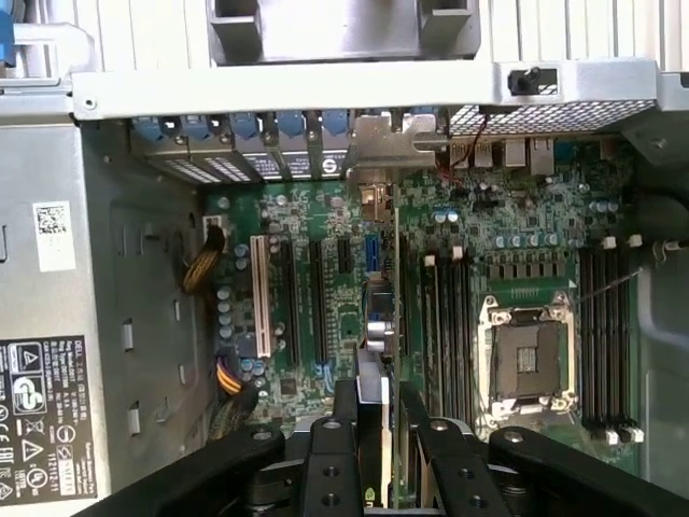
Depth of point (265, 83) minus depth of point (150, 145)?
Roughly -4.0 cm.
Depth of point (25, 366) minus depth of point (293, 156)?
Roughly -6.8 cm.
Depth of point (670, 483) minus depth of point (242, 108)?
Roughly 15.0 cm.
